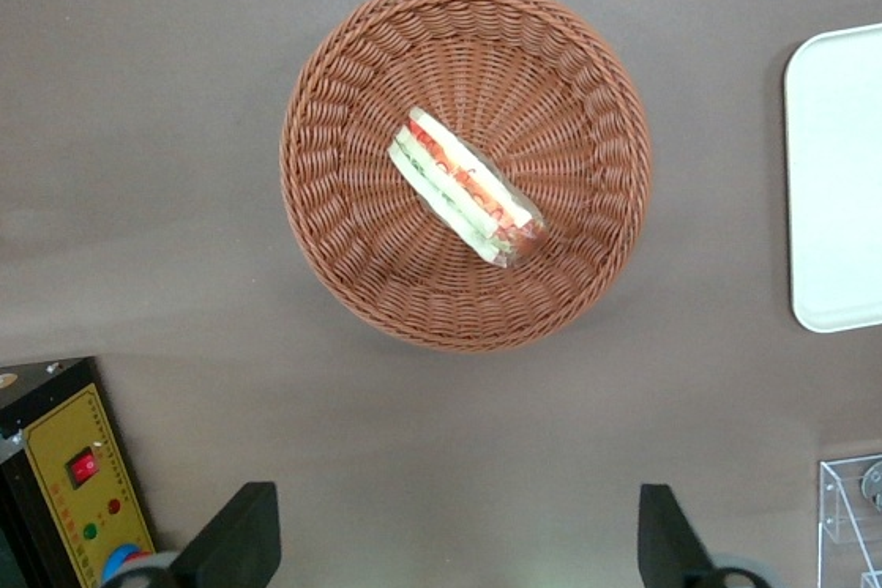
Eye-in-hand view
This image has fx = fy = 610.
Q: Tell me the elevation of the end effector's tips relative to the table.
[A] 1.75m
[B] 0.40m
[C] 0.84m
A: [B] 0.40m
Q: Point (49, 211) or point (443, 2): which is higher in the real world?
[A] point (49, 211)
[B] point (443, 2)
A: [B] point (443, 2)
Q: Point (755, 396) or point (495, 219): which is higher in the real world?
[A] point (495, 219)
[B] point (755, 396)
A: [A] point (495, 219)
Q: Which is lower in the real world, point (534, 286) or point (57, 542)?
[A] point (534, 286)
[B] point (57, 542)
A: [A] point (534, 286)
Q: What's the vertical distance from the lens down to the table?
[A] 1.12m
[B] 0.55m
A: [B] 0.55m
